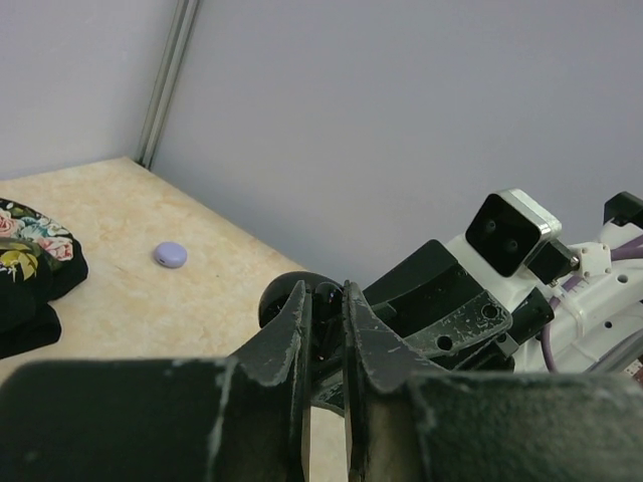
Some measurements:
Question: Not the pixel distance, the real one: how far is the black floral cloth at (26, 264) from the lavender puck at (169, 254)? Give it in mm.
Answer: around 219 mm

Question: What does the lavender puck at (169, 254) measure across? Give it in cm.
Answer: around 5.0 cm

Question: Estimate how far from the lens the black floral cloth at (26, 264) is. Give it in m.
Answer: around 0.399 m

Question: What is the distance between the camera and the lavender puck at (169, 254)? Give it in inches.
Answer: around 24.0 in

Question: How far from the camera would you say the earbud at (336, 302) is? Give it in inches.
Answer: around 5.6 in

